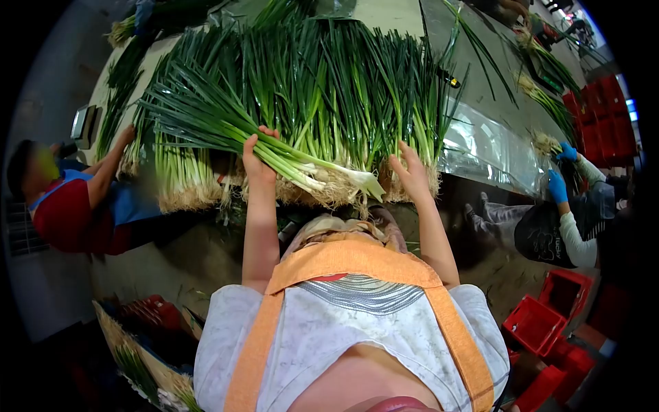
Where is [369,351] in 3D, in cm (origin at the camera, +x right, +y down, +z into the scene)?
(4.7, 15.5, 18.2)

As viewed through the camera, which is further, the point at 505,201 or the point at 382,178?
the point at 505,201

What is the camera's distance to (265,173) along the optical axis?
401mm

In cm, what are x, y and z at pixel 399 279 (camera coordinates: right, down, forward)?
(9.2, 9.3, 23.9)

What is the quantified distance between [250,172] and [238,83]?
465mm

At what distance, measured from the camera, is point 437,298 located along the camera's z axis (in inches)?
8.46

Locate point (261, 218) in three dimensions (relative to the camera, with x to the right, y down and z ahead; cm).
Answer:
(-12.2, 2.8, 39.9)

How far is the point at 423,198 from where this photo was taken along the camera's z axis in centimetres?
40.6

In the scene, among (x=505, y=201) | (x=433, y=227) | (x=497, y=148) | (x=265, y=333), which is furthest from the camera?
(x=505, y=201)

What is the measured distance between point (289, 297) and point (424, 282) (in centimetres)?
16.8

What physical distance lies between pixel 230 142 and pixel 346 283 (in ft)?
1.117

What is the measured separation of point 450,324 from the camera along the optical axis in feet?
0.601

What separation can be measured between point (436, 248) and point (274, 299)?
330mm

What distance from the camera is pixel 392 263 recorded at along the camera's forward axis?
265 millimetres

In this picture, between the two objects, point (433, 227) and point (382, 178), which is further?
point (382, 178)

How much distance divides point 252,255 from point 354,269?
0.706 feet

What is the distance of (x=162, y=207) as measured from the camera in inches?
21.68

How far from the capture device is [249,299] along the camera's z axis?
0.915 ft

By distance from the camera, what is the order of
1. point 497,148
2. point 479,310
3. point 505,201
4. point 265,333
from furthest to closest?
1. point 505,201
2. point 497,148
3. point 479,310
4. point 265,333

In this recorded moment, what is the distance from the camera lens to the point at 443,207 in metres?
1.432

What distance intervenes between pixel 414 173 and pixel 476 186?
1.315m

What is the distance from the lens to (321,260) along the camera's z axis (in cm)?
27.3

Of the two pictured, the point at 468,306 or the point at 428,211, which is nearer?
the point at 468,306
